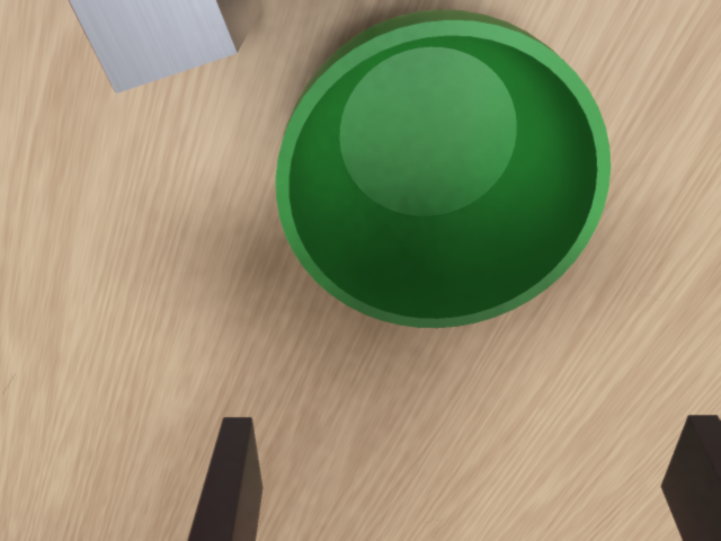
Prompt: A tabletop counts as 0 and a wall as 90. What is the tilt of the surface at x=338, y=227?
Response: 69°.

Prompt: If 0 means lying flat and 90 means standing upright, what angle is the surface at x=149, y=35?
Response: 0°.

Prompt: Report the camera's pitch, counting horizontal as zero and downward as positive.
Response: 59°.

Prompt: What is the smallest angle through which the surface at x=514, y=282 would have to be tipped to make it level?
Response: 88°.

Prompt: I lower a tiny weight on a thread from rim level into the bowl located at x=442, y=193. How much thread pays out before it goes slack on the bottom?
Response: 42 mm.

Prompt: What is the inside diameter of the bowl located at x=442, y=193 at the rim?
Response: 82 mm.

